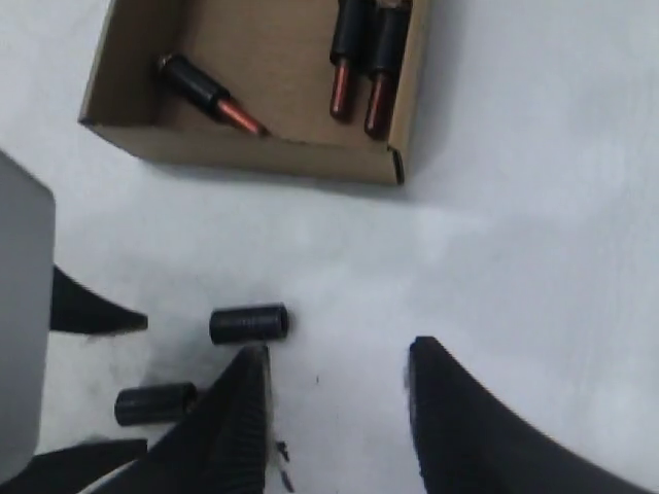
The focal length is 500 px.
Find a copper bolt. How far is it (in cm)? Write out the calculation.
Pixel: (381, 105)
Opposite edges: (374, 138), (387, 74)
Apparent size = √((387 − 374)² + (138 − 74)²) = 65 px
Actual size ≈ 3.6 cm
Distance from the camera = focal length × actual size / apparent size = 500 × 3.6 / 65 = 27.7 cm
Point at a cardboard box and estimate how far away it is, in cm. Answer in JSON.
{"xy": [264, 46], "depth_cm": 30.2}
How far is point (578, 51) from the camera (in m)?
0.26
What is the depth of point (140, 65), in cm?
28.2
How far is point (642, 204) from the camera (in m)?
0.24
